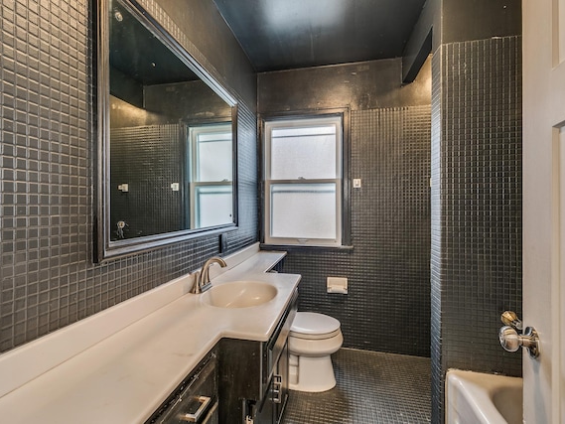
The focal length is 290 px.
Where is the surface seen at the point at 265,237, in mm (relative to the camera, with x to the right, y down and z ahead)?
(-160, 240, 2664)

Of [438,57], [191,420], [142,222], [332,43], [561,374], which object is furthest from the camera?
[332,43]

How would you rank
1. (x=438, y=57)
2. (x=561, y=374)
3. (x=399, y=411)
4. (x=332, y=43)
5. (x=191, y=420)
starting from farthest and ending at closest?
(x=332, y=43) > (x=399, y=411) > (x=438, y=57) > (x=191, y=420) > (x=561, y=374)

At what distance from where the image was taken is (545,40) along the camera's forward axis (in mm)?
659

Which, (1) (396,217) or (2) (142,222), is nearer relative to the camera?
(2) (142,222)

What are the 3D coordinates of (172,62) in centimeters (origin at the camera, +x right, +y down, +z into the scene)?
(-53, -72, 136)

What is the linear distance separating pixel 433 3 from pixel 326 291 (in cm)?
211

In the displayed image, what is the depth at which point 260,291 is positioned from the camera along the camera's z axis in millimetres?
1645

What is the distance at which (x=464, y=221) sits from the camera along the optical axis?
1371 millimetres

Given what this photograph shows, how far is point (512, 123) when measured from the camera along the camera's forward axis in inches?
51.9

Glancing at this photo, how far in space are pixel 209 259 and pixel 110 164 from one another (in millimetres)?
762

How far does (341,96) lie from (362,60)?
0.33m

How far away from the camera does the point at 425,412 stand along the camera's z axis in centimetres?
178

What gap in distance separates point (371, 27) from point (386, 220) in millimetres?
1440

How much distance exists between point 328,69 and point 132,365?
99.8 inches

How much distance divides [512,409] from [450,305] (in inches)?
18.2

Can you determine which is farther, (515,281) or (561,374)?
(515,281)

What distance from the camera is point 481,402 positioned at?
45.6 inches

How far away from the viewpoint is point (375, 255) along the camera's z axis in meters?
2.44

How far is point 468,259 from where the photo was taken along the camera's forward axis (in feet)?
4.51

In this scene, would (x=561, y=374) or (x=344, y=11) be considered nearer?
(x=561, y=374)

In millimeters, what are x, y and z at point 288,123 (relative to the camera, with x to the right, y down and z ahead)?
(52, -813, 2636)

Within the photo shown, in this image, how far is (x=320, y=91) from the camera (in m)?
2.52
